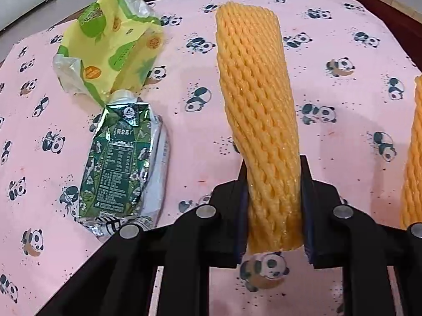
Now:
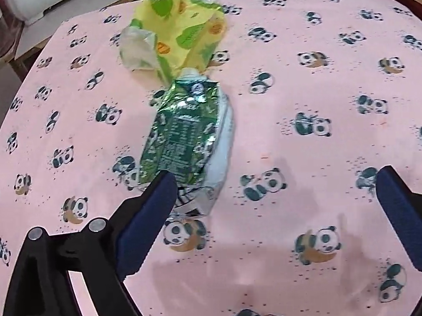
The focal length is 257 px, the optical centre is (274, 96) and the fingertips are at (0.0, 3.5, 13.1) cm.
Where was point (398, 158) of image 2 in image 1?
[348, 170]
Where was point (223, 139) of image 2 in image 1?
[158, 164]
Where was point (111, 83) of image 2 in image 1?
[55, 109]
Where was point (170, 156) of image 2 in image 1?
[107, 186]
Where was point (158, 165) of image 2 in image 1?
[97, 196]
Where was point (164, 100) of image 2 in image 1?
[99, 127]
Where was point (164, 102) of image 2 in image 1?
[99, 128]
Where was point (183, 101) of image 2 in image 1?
[116, 127]
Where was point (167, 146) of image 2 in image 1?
[103, 175]
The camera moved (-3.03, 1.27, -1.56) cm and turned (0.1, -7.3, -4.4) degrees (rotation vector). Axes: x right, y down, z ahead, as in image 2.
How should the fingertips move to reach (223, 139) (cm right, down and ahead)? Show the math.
Match in image 1: (158, 164)
Lens distortion: too large to triangulate
Depth ≈ 21.7 cm
Right of the camera = (x − centre x) × depth / focal length = (223 − 274) × 21.7 / 257 = -4.3 cm
Down from the camera = (y − centre y) × depth / focal length = (139 − 96) × 21.7 / 257 = 3.6 cm
From the fingertips = (right, down, depth) − fingertips = (-4.3, 3.6, 21.7) − (0.0, 3.5, 13.1) = (-4.3, 0.1, 8.6) cm
Between the fingers? no
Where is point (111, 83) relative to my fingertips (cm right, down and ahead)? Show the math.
Match in image 1: (55, 109)
Lens distortion: too large to triangulate
Depth ≈ 27.1 cm
Right of the camera ≈ -20.2 cm
Down from the camera ≈ -1.5 cm
From the fingertips = (right, down, depth) − fingertips = (-20.2, -1.5, 27.1) − (0.0, 3.5, 13.1) = (-20.2, -5.0, 14.0) cm
Between the fingers? no
